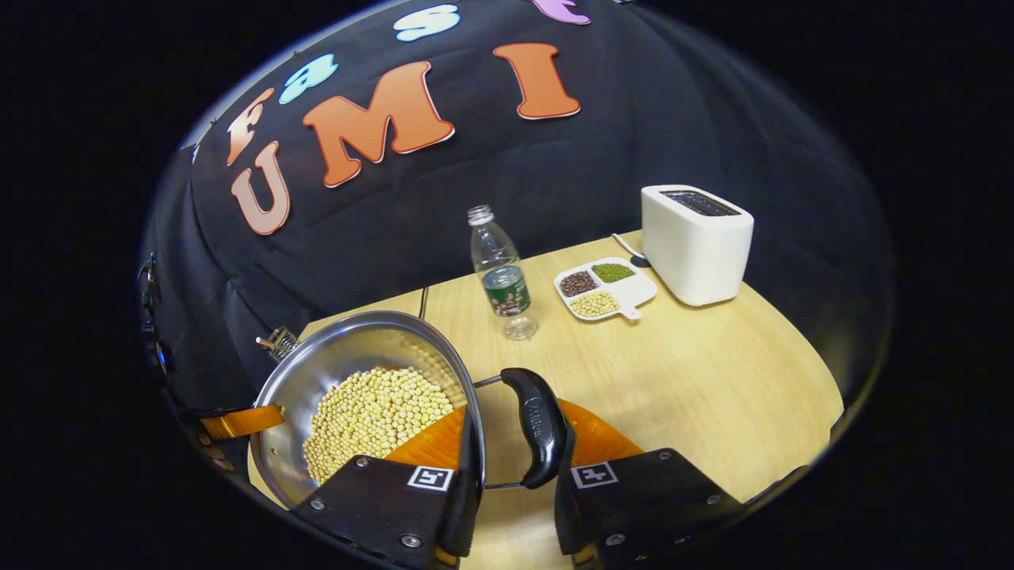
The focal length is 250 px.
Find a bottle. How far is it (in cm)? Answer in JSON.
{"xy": [494, 254], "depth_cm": 31.0}
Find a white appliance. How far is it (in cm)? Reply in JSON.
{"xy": [699, 228], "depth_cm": 24.9}
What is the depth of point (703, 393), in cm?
21.3
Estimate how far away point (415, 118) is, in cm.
39.3
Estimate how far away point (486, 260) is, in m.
0.313
